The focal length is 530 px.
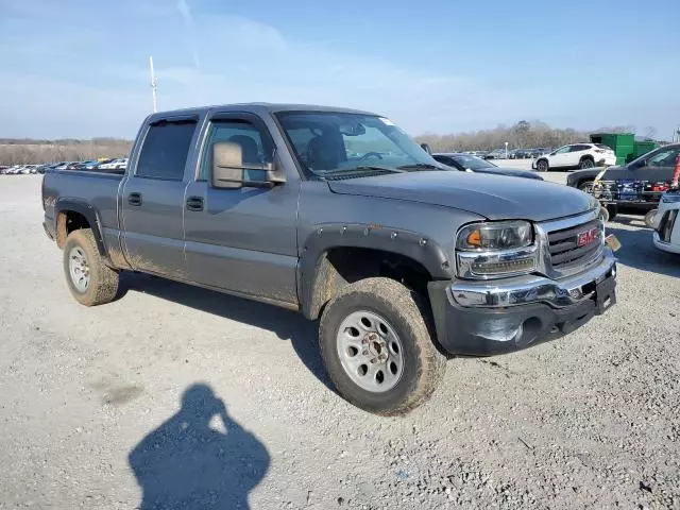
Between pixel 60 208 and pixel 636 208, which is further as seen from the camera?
pixel 636 208

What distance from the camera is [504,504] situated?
8.34 feet

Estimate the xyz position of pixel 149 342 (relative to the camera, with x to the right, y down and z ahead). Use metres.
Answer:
(-1.71, 0.78, 4.74)

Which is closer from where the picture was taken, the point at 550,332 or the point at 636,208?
the point at 550,332

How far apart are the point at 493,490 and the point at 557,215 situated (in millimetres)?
1606

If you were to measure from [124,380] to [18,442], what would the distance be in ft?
2.92

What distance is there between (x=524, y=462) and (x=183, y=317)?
3685 mm

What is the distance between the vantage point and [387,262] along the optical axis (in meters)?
3.57

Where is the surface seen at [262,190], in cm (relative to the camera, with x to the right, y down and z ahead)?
(-56, -46, 382)

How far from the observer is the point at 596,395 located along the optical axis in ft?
11.7

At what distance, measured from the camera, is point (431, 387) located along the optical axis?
125 inches

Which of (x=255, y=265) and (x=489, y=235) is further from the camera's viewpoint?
(x=255, y=265)

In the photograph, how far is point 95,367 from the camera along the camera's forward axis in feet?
13.9

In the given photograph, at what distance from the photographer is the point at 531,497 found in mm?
2580

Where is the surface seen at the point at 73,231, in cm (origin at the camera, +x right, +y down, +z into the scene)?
(-303, -27, 604)

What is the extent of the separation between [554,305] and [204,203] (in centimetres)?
268

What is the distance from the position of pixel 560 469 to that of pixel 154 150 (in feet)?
13.8

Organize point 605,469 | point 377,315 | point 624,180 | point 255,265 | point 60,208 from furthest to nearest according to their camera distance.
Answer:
point 624,180
point 60,208
point 255,265
point 377,315
point 605,469

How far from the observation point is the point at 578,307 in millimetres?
3143

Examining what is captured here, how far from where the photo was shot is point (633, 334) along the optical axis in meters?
4.61

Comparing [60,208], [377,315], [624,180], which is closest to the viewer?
[377,315]

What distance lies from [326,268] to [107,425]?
1.70 meters

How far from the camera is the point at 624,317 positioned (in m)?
5.05
